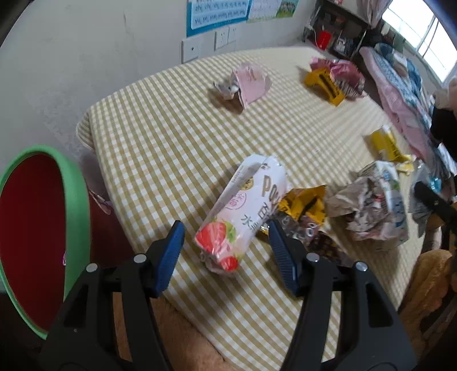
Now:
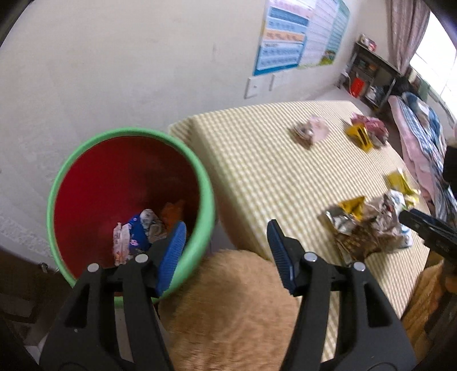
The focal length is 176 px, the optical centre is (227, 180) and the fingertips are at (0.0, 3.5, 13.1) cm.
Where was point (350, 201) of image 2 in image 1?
[300, 194]
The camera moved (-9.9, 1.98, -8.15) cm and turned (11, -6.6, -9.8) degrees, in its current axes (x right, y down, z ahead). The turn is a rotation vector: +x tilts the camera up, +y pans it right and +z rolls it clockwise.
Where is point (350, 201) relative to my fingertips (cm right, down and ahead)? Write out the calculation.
Match in image 1: (300, 194)
Lens distortion: large, but it has little effect on this depth
Without the rotation = (300, 194) rotated by (-11, 6.6, 9.8) degrees = (322, 246)
Disparity in y = 246 - 201 = 45 px
Pixels from centre = 246 - 180 = 66 px
Depth = (focal length * move down - pixels from centre * move ahead) / disparity = (176 * 1.98 - 66 * (-8.15)) / 45 = (348.48 - (-537.9)) / 45 = 886.38 / 45 = 19.7 cm
Right of the camera: about 16.8 cm
Down from the camera: about 2.9 cm
From the fingertips = (right, down, depth) - fingertips = (16.8, 2.9, 19.7) - (0.0, 3.5, 13.1) = (16.8, -0.6, 6.6) cm
If I closed now, would that point be between the fingertips? no
